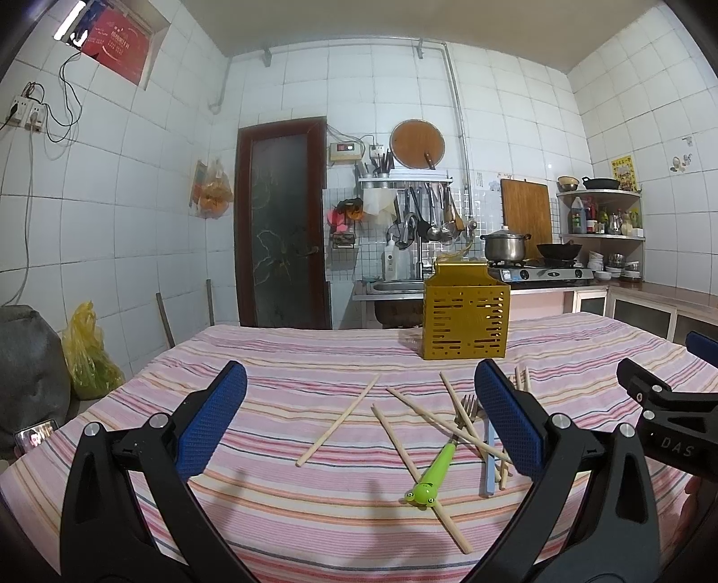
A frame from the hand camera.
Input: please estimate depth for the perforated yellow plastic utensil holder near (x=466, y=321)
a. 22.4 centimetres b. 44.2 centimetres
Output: b
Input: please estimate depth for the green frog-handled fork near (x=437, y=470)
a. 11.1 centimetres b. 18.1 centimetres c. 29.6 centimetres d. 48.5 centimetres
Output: b
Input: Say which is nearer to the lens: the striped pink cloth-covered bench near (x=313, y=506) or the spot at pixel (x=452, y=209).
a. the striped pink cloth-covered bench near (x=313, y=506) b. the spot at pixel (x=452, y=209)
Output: a
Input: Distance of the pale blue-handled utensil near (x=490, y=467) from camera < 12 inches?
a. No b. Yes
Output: b
